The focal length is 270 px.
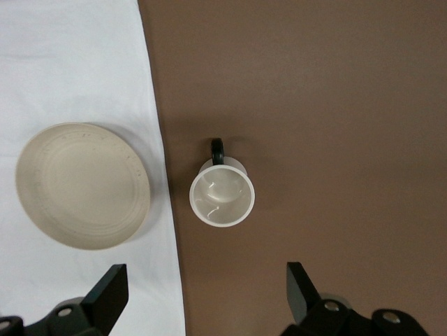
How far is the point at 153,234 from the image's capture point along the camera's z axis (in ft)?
1.634

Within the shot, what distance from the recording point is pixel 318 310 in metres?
0.102

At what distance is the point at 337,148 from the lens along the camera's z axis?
1.504 ft

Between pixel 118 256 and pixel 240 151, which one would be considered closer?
pixel 240 151

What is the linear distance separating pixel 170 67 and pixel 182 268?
36.7cm

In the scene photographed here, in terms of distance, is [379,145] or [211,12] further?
[379,145]

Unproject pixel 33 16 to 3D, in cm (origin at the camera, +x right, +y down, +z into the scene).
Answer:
(-29.2, -23.2, 40.9)

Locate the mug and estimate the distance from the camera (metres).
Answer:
(221, 195), 0.480 metres

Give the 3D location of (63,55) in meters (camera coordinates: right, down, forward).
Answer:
(-0.254, -0.178, 0.421)

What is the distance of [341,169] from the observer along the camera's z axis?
1.534 ft

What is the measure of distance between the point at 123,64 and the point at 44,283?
44.8 cm

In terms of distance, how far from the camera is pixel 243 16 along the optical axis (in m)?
0.410

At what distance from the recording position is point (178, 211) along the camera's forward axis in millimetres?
492

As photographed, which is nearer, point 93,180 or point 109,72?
point 109,72

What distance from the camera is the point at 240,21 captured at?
0.412 metres

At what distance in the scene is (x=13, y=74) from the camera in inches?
16.91

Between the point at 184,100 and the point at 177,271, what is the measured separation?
0.320m

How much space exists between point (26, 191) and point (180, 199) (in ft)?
0.864
